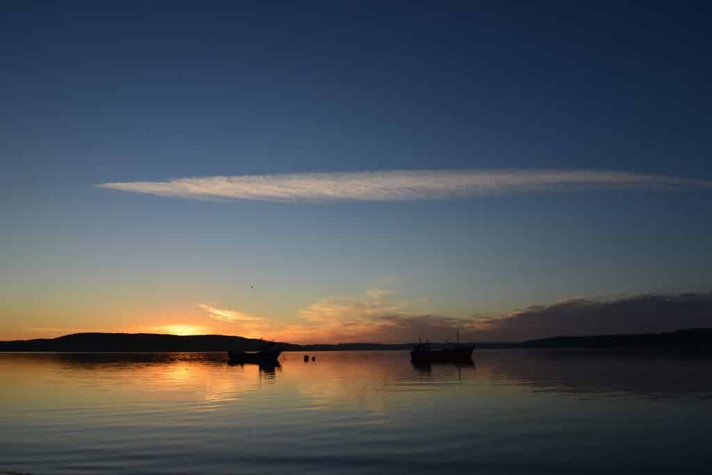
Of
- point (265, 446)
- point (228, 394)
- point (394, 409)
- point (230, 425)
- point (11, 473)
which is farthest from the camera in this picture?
point (228, 394)

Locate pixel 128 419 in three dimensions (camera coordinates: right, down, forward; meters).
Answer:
(-16.31, 13.09, 43.59)

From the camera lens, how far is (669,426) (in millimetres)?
38406

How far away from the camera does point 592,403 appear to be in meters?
51.6

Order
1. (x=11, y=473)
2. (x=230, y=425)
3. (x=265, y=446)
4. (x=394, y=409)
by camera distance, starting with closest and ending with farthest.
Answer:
(x=11, y=473)
(x=265, y=446)
(x=230, y=425)
(x=394, y=409)

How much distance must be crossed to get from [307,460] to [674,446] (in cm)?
1941

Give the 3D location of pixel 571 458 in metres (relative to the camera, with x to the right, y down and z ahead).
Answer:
(10.40, 10.69, 29.33)

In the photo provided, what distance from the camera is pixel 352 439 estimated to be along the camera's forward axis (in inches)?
1357

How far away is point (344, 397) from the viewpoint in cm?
6034

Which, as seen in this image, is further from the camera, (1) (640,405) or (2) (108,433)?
(1) (640,405)

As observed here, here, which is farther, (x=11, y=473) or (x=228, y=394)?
(x=228, y=394)

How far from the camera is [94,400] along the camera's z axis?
189ft

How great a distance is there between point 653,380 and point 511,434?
50.0 m

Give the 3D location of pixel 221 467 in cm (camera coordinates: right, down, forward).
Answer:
(-616, 1051, 2778)

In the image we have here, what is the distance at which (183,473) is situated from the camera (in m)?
26.4

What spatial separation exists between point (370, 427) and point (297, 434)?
5173mm

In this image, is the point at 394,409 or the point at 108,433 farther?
the point at 394,409

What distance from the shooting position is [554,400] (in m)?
54.3

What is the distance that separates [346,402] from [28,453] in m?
29.4

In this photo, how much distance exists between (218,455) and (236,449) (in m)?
1.75

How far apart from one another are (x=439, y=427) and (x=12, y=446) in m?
24.8

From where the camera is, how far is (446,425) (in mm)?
39594

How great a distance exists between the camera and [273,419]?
144 feet
